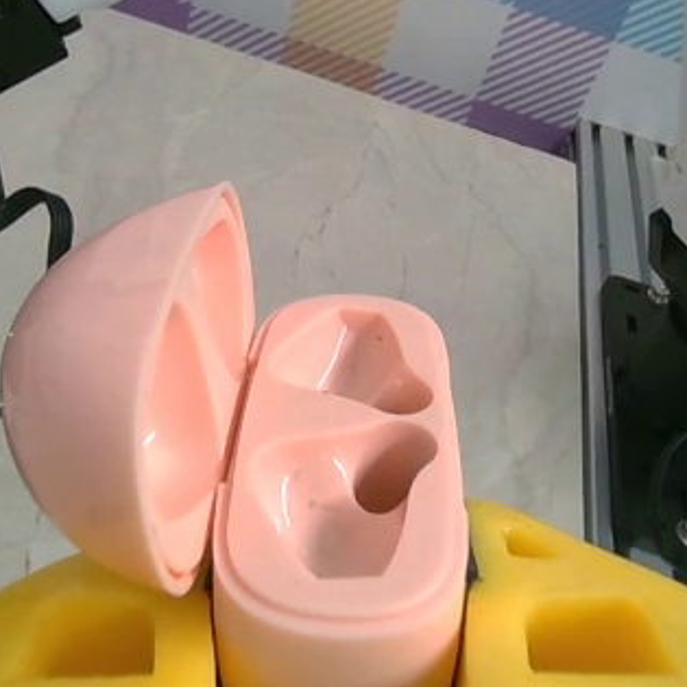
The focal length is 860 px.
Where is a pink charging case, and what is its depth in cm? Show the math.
Location: (291, 450)
Edge pixels: (85, 245), (454, 655)
Size in the image = √((454 - 85)² + (655 - 245)²) = 552 px
Real size ≈ 4.3 cm
Depth = focal length · real size / size in the image = 860 · 4.3 / 552 = 6.7 cm
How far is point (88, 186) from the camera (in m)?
0.519
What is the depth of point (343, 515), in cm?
7.3
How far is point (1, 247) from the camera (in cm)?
46.4
